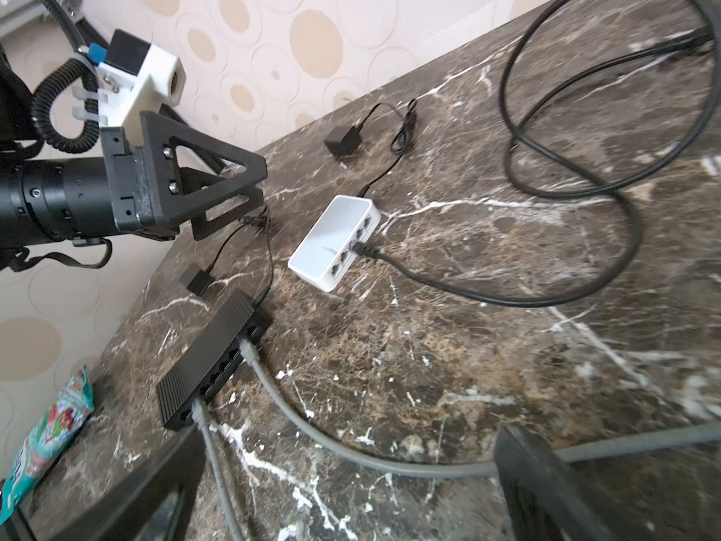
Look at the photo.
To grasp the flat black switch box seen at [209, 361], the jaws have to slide left.
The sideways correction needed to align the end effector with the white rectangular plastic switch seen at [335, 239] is 15mm left.
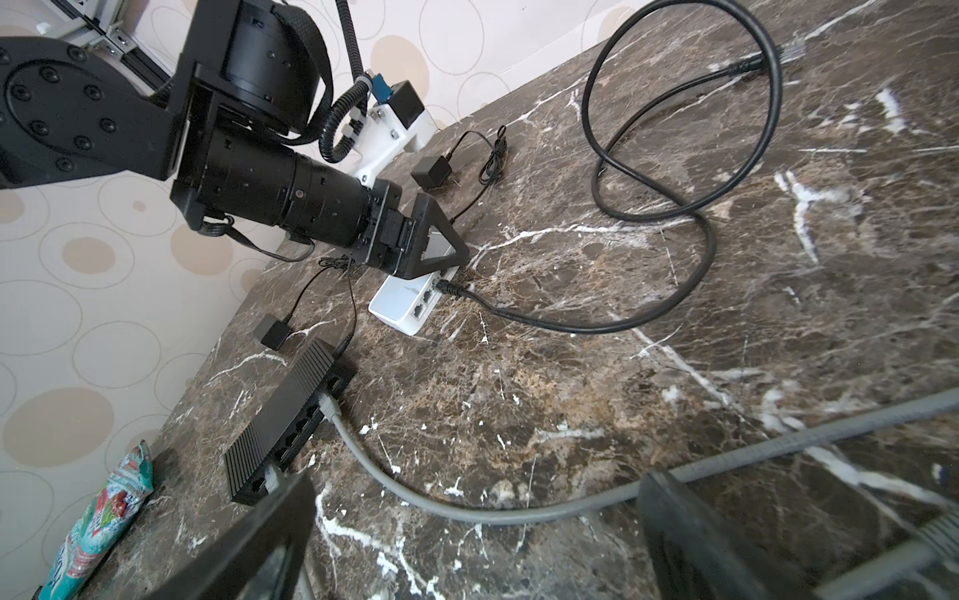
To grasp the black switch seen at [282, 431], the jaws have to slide left.
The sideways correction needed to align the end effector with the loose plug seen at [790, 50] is 250mm right.
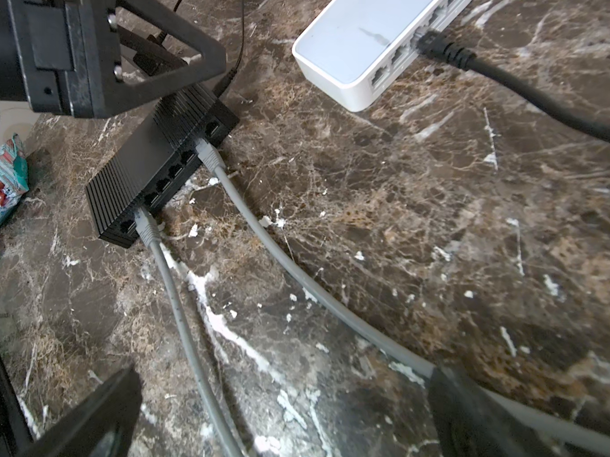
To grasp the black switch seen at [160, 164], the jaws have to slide left.
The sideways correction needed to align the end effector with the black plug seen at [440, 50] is 86mm right.
